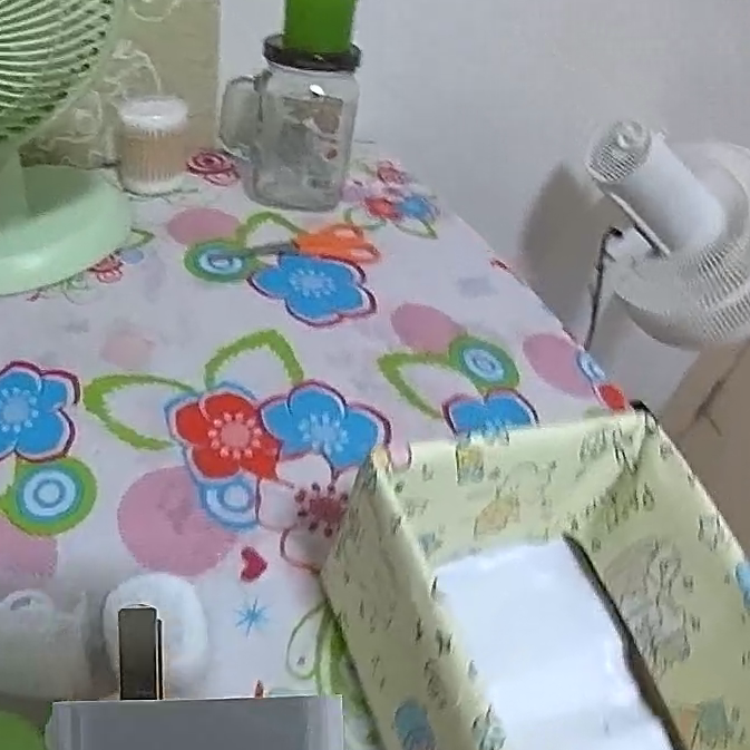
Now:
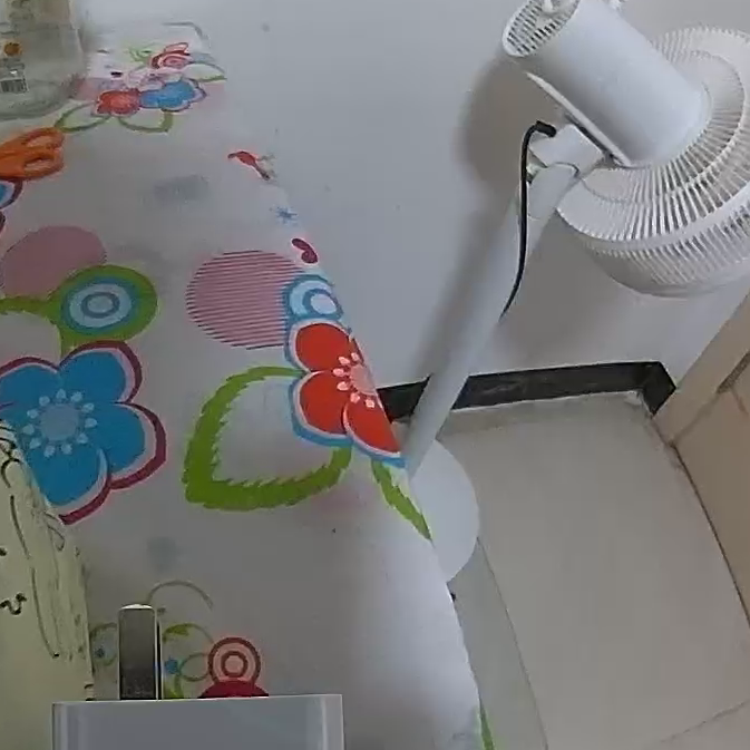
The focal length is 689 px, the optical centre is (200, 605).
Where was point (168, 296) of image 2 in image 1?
[520, 361]
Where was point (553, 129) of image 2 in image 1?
[620, 232]
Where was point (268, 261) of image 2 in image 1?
[558, 341]
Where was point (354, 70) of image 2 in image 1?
[464, 184]
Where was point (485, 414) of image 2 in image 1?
hidden
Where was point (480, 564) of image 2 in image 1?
hidden
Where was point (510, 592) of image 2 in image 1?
hidden
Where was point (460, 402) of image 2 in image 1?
hidden
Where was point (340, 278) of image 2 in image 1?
hidden
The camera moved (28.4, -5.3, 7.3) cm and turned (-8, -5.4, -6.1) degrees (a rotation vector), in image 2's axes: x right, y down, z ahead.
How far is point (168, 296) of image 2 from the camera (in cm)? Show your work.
Match in image 1: (520, 361)
Lens distortion: too large to triangulate
Depth by eye ≈ 28.5 cm
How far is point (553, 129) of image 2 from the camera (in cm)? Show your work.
Match in image 1: (620, 232)
Lens distortion: too large to triangulate
Depth by eye ≈ 40.3 cm
